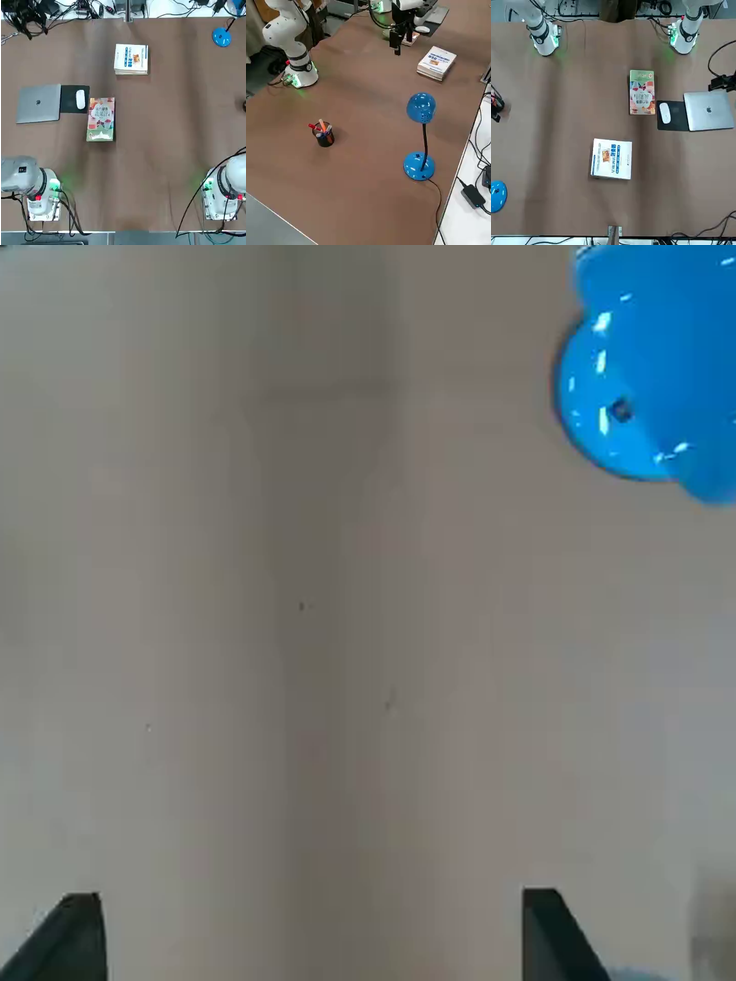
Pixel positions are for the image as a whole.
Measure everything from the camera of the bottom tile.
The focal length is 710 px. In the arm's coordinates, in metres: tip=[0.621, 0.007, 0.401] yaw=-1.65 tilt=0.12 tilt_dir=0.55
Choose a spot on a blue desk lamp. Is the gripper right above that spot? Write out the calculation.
Blue desk lamp: at (723, 361)
Going straight down, the gripper lands at: (385, 707)
Offset right in the image ≈ 0.125 m
Offset up in the image ≈ 0.145 m
Image right, in the arm's axes = (cos(yaw), sin(yaw)) = (cos(-1.65), sin(-1.65)) = (-0.079, -0.997)
Image up, in the arm's axes = (-sin(yaw), cos(yaw)) = (0.997, -0.079)
Move = offset right · image right + offset up · image up = 0.125 · (-0.079, -0.997) + 0.145 · (0.997, -0.079) = (0.135, -0.136) m
Target = tip + move = (0.621, 0.007) + (0.135, -0.136) = (0.756, -0.129) m
Distance to move = √(0.135² + (-0.136)²) = 0.192 m
Lined up (within 0.02 m)? 0.192 ≥ 0.02, so no
